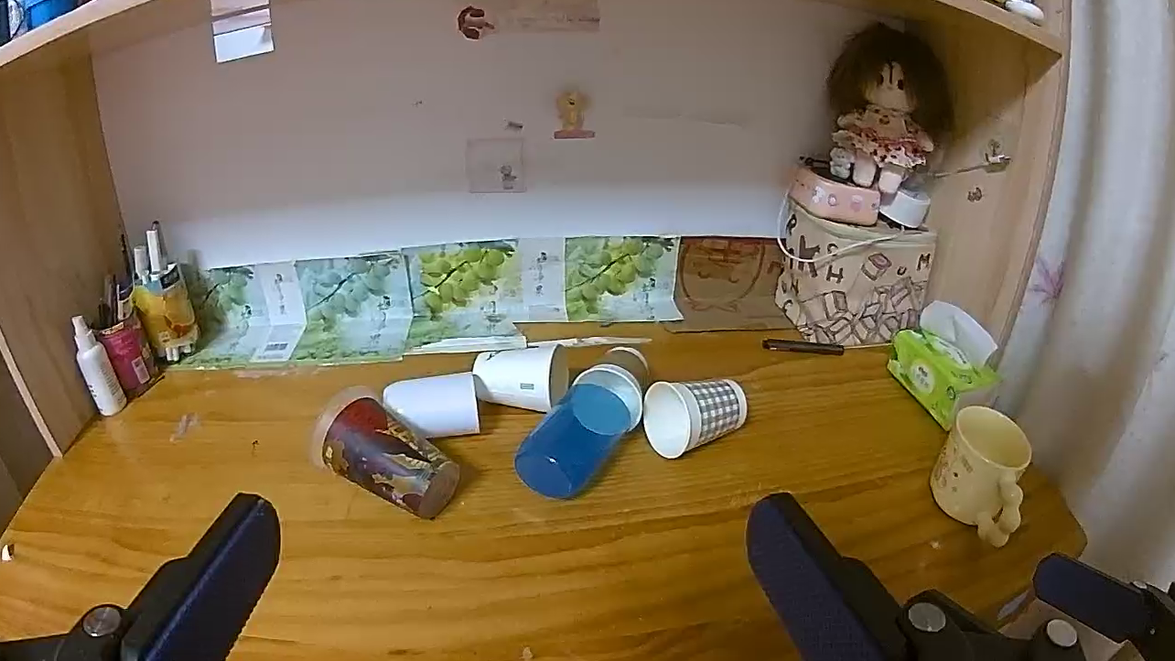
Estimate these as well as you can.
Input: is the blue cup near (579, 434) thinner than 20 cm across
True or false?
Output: True
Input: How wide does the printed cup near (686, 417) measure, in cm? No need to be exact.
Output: About 6 cm
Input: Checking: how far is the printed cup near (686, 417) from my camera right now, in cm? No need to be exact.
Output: About 48 cm
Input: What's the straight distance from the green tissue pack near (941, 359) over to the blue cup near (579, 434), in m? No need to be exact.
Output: About 0.44 m
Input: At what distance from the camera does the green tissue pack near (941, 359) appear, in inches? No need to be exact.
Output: About 20 in
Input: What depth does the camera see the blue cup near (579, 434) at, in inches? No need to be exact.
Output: About 19 in
